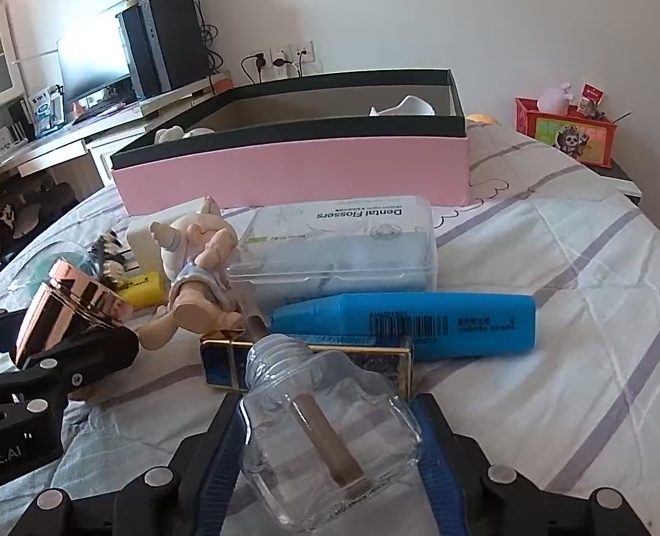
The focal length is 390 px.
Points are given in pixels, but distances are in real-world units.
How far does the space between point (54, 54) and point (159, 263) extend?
2316 mm

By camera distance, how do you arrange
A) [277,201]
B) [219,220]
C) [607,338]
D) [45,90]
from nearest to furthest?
[607,338] → [219,220] → [277,201] → [45,90]

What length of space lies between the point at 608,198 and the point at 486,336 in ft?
0.63

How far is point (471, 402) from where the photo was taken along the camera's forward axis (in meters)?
0.12

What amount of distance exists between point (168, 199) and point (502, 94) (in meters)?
1.33

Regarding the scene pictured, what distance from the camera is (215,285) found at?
6.12 inches

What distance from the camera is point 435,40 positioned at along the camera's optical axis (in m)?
1.17

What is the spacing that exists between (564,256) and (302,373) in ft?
0.52

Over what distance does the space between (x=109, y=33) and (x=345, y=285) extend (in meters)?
1.79

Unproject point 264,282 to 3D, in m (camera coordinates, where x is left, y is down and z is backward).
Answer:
(0.027, 0.006, -0.158)

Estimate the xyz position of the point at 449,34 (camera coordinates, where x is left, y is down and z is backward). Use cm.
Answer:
(-42.1, -84.2, -114.5)

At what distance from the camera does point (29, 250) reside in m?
0.30

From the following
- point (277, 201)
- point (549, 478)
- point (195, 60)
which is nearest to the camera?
point (549, 478)

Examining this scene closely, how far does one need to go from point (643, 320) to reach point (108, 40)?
1.89m

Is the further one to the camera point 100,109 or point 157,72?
point 100,109

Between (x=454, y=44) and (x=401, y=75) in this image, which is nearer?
(x=401, y=75)

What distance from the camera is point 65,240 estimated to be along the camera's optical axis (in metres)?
0.30

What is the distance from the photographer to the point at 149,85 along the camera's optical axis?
1175 mm

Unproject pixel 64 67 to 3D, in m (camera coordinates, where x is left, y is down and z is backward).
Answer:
(1.283, -1.026, -1.365)

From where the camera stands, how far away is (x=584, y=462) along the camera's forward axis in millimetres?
93

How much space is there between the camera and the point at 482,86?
122.1cm

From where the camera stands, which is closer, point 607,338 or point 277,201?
point 607,338

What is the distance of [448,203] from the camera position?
24.1cm
